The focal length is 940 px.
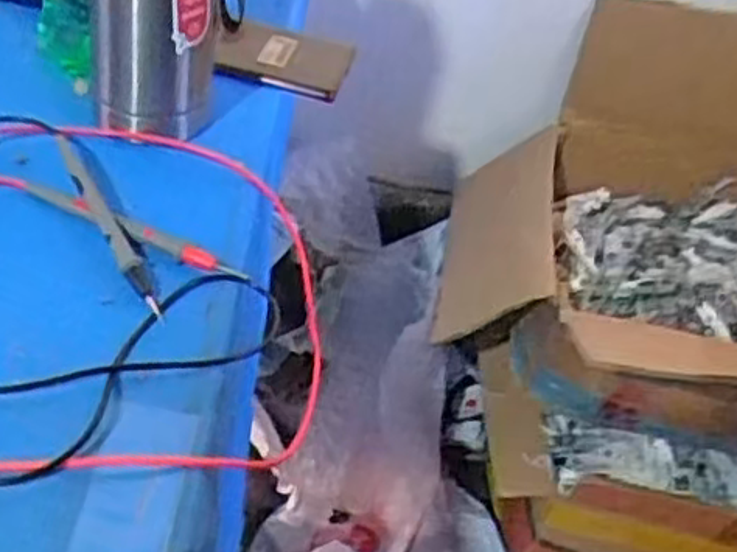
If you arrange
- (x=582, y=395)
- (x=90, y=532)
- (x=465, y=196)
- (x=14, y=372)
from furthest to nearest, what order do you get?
(x=465, y=196)
(x=582, y=395)
(x=14, y=372)
(x=90, y=532)

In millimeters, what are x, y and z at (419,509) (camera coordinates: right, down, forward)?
(54, 256, 1050)

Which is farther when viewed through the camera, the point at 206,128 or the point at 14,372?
the point at 206,128

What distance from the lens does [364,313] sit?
110.4 cm

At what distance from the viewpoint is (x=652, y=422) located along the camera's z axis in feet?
3.12

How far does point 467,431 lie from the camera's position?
1.14m

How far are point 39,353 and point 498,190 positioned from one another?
0.76 meters

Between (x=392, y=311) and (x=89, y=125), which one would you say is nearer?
(x=89, y=125)

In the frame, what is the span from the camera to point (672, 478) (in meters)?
0.96

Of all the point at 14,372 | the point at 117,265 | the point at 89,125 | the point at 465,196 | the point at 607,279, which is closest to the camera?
the point at 14,372

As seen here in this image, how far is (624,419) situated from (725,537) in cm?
15.2

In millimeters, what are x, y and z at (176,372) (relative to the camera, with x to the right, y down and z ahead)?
(-97, 49, 468)

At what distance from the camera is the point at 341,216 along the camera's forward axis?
1089 mm

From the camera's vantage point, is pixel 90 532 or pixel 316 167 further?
pixel 316 167

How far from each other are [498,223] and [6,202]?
713 mm

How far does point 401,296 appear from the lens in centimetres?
109.9

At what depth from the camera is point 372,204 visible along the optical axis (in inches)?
44.18

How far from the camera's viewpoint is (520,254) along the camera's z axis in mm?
1157

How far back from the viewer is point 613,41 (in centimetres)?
97.8

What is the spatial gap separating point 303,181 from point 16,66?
1.455 ft

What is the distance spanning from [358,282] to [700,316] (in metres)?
0.36

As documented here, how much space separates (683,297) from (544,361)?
0.20m

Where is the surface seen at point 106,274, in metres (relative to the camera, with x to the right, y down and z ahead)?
(-0.144, -0.001, 0.505)
